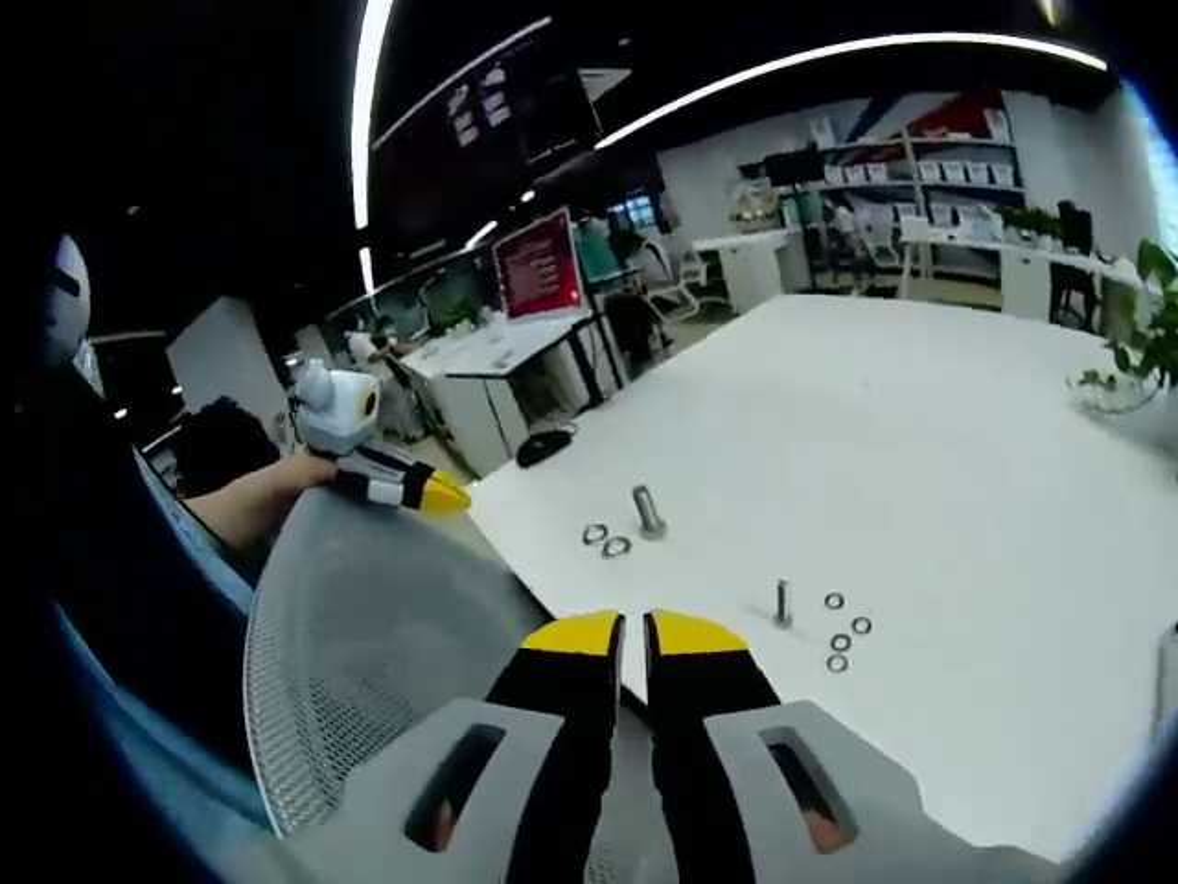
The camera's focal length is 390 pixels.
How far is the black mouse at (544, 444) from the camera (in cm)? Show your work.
True size ≈ 10.9 cm
Endpoints: (516, 459), (567, 433)
Apparent size = √((567 - 516)² + (459 - 433)²) = 57 px
Distance from the camera = focal length × true size / apparent size = 390 × 10.9 / 57 = 74.6 cm
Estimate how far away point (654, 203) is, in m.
4.830
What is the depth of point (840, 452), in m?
0.468
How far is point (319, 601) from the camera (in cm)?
20.4
